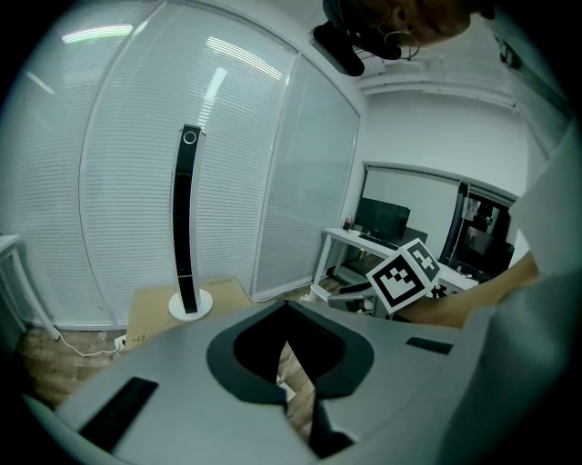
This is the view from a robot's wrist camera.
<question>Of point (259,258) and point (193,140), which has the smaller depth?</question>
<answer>point (193,140)</answer>
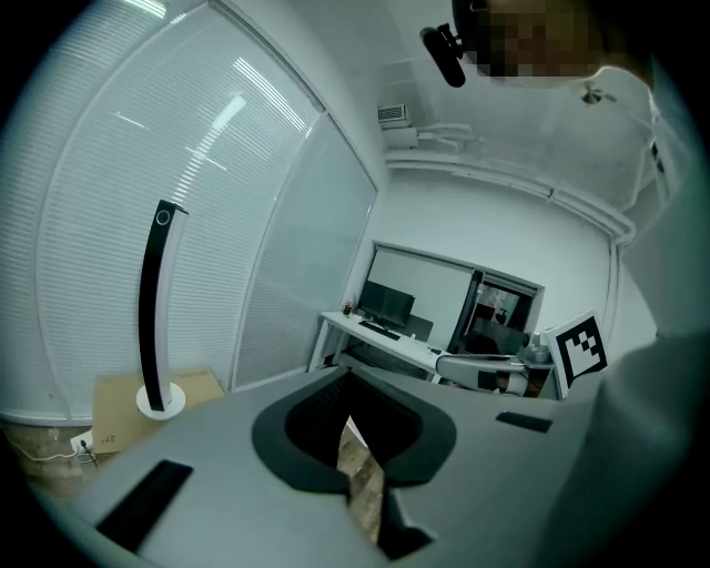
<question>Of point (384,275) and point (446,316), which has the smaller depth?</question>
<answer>point (446,316)</answer>
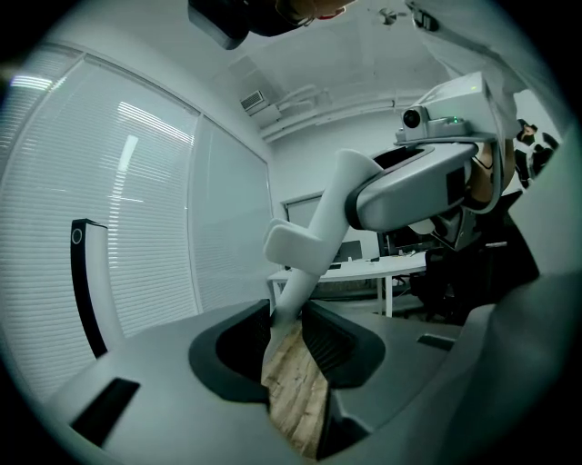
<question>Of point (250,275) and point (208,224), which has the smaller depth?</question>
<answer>point (208,224)</answer>
